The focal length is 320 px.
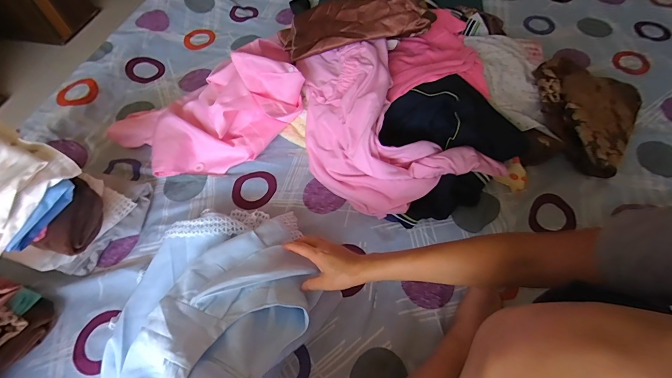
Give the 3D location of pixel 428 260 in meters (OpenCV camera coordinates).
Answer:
(0.119, 0.092, 0.416)

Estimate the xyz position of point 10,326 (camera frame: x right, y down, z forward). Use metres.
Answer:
(-0.488, 0.206, 0.482)

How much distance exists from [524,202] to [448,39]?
0.442 m

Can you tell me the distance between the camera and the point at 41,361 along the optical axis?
20.16 inches

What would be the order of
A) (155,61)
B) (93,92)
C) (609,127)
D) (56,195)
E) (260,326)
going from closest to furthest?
1. (260,326)
2. (56,195)
3. (609,127)
4. (93,92)
5. (155,61)

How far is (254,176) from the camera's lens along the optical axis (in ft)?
2.271

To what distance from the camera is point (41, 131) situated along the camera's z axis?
27.69 inches

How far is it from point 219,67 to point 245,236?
478mm

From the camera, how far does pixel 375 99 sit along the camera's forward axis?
573 millimetres

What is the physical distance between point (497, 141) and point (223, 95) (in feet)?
1.852

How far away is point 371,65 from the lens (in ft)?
2.027

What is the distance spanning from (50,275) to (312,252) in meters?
0.481

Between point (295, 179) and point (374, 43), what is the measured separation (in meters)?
0.328

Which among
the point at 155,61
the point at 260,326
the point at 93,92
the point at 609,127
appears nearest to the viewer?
the point at 260,326

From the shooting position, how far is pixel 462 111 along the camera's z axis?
60.4 cm

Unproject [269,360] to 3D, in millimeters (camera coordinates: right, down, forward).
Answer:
(-84, 217, 408)

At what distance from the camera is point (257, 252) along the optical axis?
51.2 cm

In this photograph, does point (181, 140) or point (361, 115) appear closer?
point (361, 115)

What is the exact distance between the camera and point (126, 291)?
567 mm

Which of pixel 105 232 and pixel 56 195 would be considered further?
pixel 105 232

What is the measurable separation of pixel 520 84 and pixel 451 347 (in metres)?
0.590

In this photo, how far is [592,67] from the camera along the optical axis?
84.9cm

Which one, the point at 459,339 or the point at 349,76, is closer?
the point at 459,339
